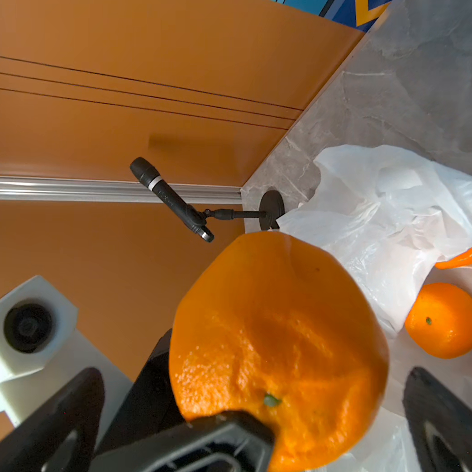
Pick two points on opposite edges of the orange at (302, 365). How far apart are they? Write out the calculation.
Real size ≈ 7.0 cm
Edge pixels: (188, 292), (376, 412)
Apparent size = √((376 − 188)² + (412 − 292)²) = 223 px
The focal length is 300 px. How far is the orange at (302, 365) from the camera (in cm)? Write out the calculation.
Depth = focal length × real size ÷ apparent size = 300 × 7.0 ÷ 223 = 9.4 cm
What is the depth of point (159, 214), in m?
0.90
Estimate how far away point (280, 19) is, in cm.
47.6
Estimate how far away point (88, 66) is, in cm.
50.5
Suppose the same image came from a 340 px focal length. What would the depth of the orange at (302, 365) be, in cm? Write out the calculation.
Depth = focal length × real size ÷ apparent size = 340 × 7.0 ÷ 223 = 10.7 cm
